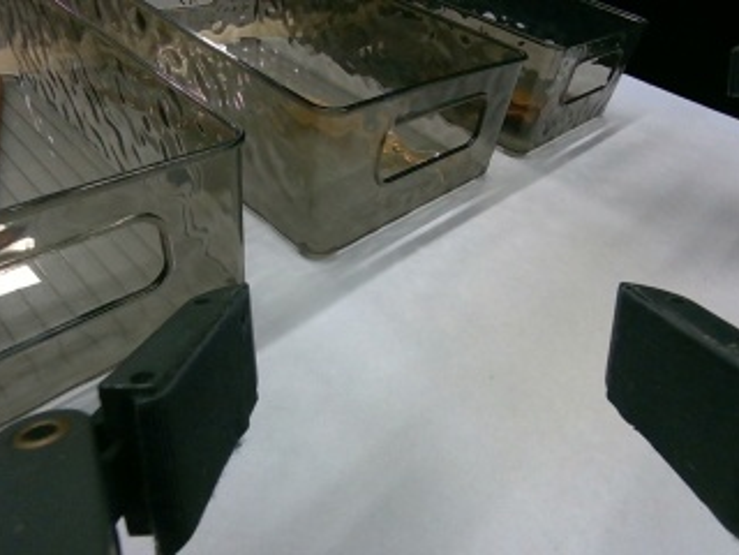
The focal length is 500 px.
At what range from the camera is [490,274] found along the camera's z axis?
0.826 feet

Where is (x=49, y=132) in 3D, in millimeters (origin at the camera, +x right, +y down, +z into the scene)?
(-179, -81, 288)

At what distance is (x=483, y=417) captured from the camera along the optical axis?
0.189 meters

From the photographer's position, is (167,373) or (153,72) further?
(153,72)

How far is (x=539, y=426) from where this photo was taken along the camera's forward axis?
18.9 cm

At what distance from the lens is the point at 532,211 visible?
30.0 centimetres

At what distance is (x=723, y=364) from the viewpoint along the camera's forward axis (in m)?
0.069

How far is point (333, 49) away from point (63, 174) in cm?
21.4

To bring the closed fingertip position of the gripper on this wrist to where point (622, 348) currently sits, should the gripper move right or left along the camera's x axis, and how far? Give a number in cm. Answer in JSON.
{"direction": "right", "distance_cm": 3.3}

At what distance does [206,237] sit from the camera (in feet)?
0.588

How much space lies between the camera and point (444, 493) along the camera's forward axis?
165mm

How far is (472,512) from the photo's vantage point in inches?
6.36

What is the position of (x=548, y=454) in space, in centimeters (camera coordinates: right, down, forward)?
(6.6, 6.5, 18.0)

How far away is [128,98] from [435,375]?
0.177 meters

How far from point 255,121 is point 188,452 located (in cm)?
17.8

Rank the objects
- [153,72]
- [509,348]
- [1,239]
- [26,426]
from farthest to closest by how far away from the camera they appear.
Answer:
1. [509,348]
2. [153,72]
3. [1,239]
4. [26,426]

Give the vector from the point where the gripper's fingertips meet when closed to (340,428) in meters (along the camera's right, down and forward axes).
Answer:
(-0.025, 0.046, 0.066)

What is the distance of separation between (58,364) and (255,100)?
0.126 meters

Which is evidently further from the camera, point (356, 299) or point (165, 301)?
point (356, 299)

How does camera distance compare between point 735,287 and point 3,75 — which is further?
point 3,75

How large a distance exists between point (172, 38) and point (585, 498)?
0.267 meters

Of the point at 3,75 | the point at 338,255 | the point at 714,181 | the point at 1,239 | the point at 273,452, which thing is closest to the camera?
the point at 1,239

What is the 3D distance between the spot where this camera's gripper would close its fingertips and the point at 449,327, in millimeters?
111

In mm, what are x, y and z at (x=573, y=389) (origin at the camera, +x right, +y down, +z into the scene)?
(85, 46, 203)

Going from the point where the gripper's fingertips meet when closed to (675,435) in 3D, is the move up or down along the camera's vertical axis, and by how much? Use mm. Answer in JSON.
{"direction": "down", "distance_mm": 18}

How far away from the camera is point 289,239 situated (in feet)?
0.822

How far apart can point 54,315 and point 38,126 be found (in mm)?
155
